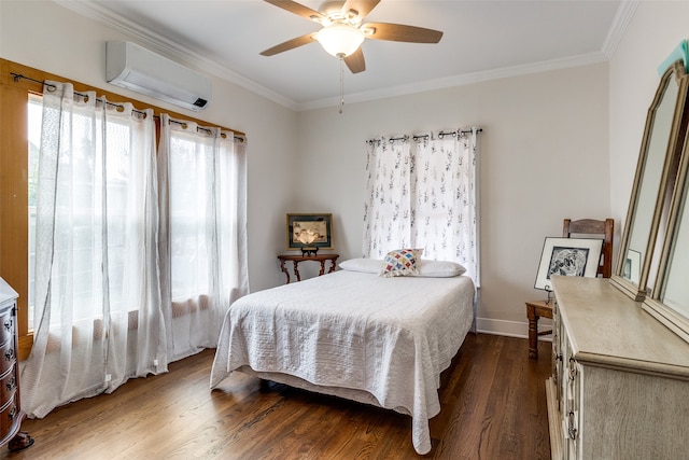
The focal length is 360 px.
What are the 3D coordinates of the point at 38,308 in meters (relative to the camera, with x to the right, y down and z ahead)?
(-1.88, 0.48, 2.21)

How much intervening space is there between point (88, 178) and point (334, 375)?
6.89 ft

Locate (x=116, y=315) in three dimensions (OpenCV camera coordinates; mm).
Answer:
(-1658, 619, 2625)

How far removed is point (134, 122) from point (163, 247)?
99 cm

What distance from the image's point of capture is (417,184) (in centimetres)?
408

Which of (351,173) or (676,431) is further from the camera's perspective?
(351,173)

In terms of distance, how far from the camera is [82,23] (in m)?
2.49

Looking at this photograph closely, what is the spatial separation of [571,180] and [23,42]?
4.34 meters

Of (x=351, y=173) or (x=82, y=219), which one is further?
(x=351, y=173)

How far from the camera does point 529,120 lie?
359cm

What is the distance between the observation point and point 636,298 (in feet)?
4.72

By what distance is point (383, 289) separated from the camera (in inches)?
116

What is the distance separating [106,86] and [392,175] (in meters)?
2.81

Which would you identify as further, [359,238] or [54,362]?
[359,238]

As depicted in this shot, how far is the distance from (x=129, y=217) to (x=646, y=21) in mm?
3666

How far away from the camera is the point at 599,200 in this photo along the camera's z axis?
10.9 feet

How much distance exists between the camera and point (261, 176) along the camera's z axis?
4.21m

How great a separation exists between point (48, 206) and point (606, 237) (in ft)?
13.6

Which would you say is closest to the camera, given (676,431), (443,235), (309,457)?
(676,431)

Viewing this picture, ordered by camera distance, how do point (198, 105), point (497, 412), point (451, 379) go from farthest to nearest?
point (198, 105) → point (451, 379) → point (497, 412)

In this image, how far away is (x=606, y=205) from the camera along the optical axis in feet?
10.8

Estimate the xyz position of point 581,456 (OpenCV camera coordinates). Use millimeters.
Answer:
(592, 564, 899)

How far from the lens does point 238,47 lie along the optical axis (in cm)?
318
